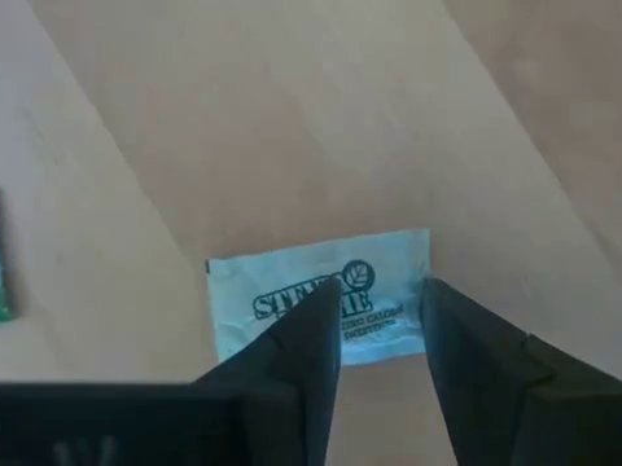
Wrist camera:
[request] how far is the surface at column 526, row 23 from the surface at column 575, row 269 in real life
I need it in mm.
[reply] They're about 59 mm apart.
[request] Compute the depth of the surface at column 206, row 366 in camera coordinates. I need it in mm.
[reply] Depth: 113 mm.
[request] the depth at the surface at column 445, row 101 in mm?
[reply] The surface at column 445, row 101 sits about 98 mm away.
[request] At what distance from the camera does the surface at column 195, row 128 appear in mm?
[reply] Depth: 110 mm.
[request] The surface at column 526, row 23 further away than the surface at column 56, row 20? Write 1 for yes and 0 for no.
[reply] 0
